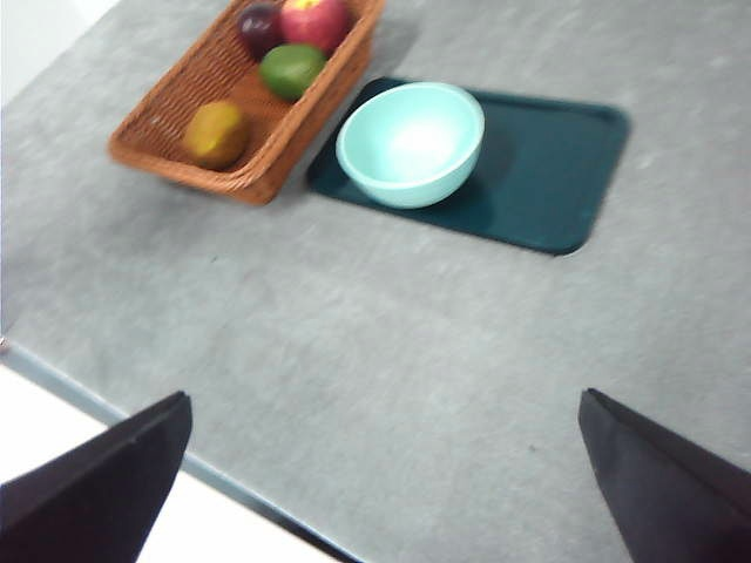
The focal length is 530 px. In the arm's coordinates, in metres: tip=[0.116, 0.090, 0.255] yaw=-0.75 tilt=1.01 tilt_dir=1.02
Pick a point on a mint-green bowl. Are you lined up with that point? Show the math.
Mint-green bowl: at (407, 147)
Where the gripper would land if it went straight down: (501, 559)
Gap right in the image ≈ -0.042 m
Gap up in the image ≈ 0.334 m
Image right, in the arm's axes = (cos(yaw), sin(yaw)) = (cos(-0.75), sin(-0.75)) = (0.732, -0.682)
Image up, in the arm's axes = (-sin(yaw), cos(yaw)) = (0.682, 0.732)
Move = gap right · image right + gap up · image up = -0.042 · (0.732, -0.682) + 0.334 · (0.682, 0.732) = (0.197, 0.273) m
Target = tip + move = (0.116, 0.090) + (0.197, 0.273) = (0.313, 0.363) m
Length of the move = √(0.197² + 0.273²) = 0.337 m
Lined up (within 0.02 m)? 0.337 ≥ 0.02, so no
